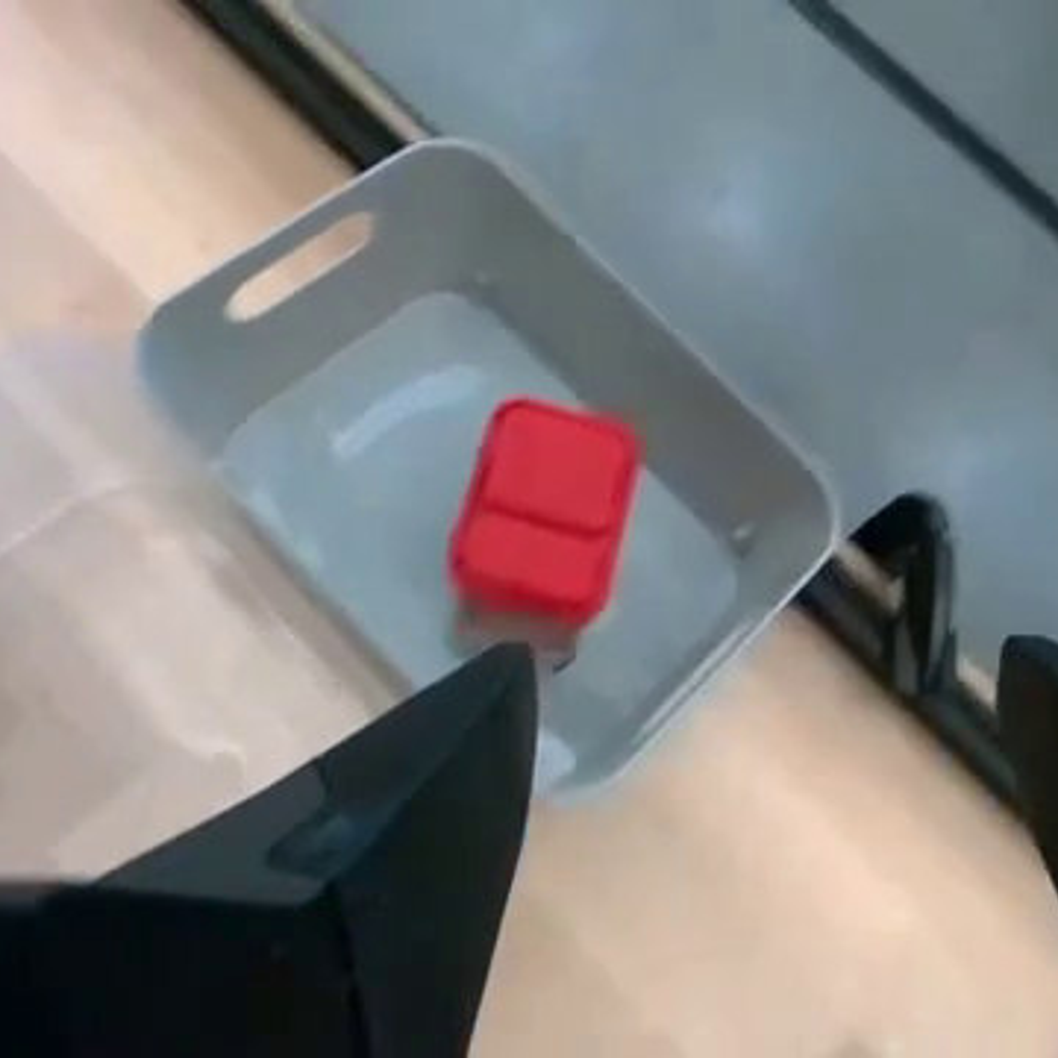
**Question:** Please work out how wide the red box @ (x=536, y=542) is. Report lengths in cm. Tell me briefly.
**Answer:** 4.7 centimetres or so.

